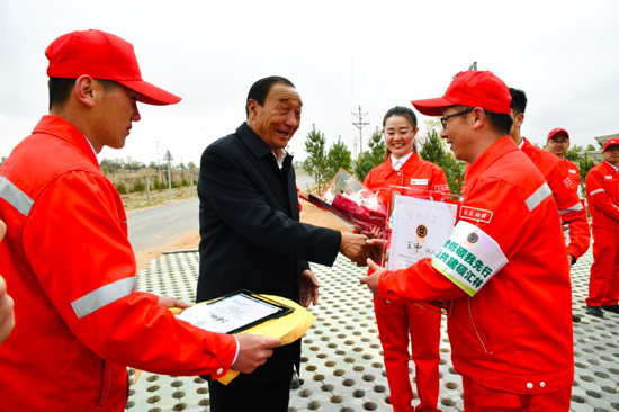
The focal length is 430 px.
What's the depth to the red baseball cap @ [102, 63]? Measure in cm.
That's 92.2 cm.
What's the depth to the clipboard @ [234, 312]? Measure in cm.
That's 103.1 cm.
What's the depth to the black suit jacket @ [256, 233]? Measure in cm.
That's 120.9 cm.
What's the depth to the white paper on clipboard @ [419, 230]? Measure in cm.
That's 117.1 cm.
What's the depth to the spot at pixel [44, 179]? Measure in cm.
That's 78.2 cm.
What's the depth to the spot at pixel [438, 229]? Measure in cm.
That's 114.2 cm.
